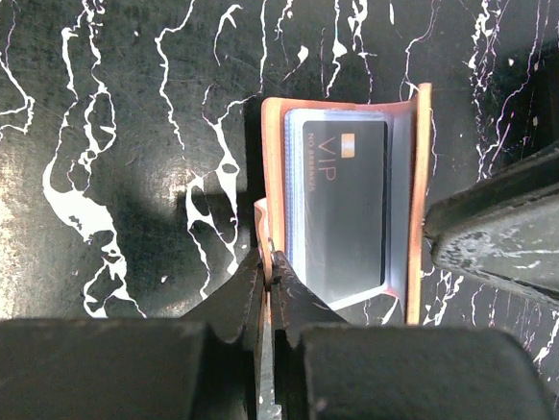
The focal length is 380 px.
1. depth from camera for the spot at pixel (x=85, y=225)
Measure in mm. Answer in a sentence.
The depth of the spot at pixel (x=85, y=225) is 147 mm.
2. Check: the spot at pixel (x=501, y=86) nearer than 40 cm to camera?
Yes.
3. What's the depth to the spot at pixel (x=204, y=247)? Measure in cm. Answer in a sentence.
Measured from the camera, the spot at pixel (x=204, y=247) is 17.0 cm away.
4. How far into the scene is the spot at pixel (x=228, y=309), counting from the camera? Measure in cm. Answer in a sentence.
The camera is separated from the spot at pixel (x=228, y=309) by 8.5 cm.
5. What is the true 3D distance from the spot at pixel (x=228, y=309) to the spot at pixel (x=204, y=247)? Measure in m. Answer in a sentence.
The direct distance between the spot at pixel (x=228, y=309) and the spot at pixel (x=204, y=247) works out to 0.089 m.
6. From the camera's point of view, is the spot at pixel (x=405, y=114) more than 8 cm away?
Yes.
